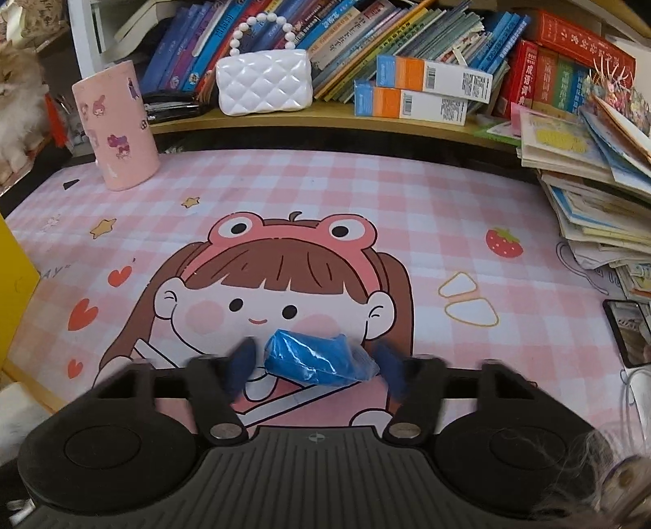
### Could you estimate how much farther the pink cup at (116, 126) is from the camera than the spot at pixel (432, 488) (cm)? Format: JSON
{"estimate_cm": 23.6}

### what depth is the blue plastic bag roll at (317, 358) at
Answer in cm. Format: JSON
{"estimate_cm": 13.6}

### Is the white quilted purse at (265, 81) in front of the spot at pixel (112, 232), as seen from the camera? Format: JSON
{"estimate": false}

